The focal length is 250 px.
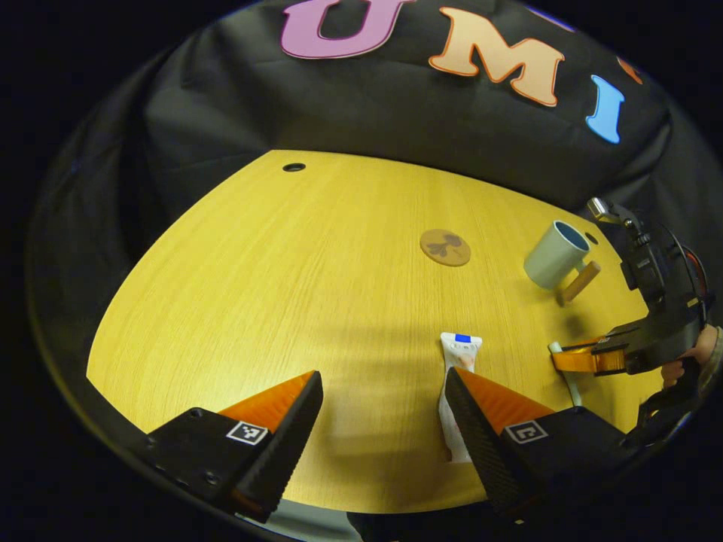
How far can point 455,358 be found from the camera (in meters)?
0.210

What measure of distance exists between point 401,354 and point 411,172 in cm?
52.2

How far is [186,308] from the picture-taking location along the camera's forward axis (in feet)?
0.747

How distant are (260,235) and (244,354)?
7.91 inches

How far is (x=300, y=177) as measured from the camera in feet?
1.580

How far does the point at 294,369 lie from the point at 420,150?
62.6cm

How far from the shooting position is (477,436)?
72mm

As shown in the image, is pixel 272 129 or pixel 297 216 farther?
pixel 272 129

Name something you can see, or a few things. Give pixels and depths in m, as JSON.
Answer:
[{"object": "toothpaste", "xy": [459, 357], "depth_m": 0.207}, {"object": "desk", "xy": [295, 285], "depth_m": 0.273}]

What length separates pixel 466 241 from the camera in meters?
0.374

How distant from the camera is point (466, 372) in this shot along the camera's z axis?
0.131 meters

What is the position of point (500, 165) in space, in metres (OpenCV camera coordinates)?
(0.379, -0.341, 0.534)

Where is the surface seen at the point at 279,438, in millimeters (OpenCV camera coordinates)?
(-35, 75, 70)

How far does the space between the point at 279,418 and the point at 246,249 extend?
0.902ft

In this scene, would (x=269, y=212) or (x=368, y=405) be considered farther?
(x=269, y=212)

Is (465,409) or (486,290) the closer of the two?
(465,409)

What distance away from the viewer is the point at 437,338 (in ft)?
0.786

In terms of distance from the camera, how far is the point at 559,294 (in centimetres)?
30.3
